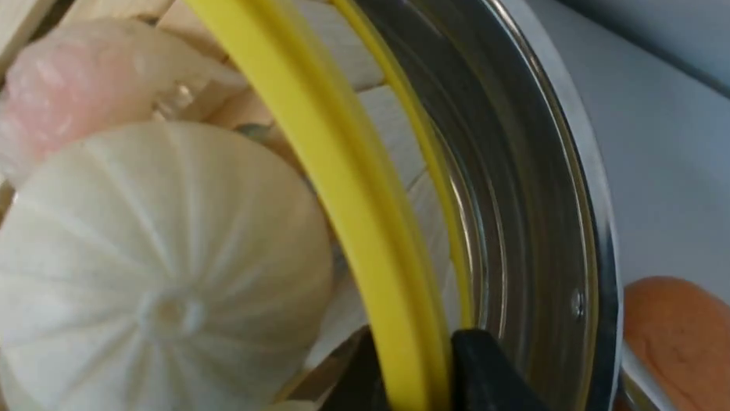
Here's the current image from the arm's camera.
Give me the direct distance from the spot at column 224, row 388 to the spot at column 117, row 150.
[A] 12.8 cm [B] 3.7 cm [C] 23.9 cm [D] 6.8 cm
[B] 3.7 cm
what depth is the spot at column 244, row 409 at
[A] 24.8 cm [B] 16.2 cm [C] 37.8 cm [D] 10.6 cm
[D] 10.6 cm
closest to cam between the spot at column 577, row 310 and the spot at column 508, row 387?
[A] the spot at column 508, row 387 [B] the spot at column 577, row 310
[A] the spot at column 508, row 387
